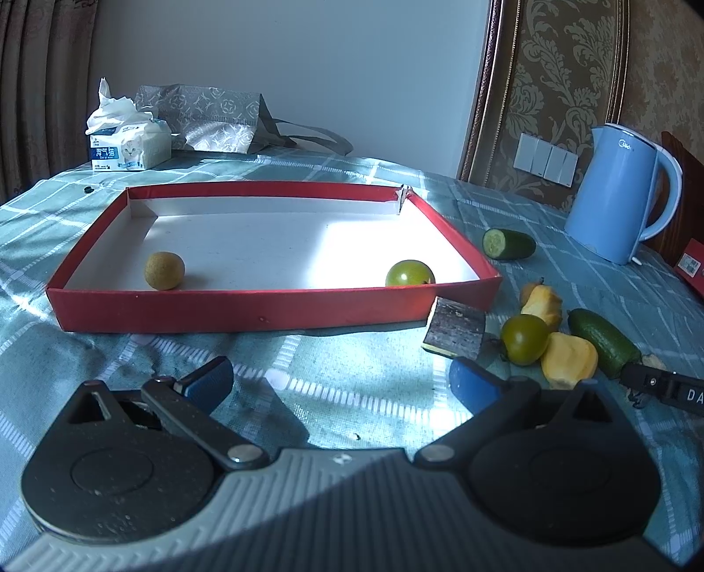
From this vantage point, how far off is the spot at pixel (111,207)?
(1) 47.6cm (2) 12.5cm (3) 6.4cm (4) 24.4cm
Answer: (4)
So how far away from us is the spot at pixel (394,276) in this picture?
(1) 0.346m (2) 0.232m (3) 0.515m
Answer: (2)
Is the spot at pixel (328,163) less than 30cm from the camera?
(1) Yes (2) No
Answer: (2)
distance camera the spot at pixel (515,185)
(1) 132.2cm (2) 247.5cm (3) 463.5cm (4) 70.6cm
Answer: (4)
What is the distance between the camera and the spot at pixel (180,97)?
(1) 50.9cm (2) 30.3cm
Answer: (1)
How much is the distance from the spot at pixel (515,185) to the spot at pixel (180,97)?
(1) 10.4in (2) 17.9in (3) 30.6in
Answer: (3)
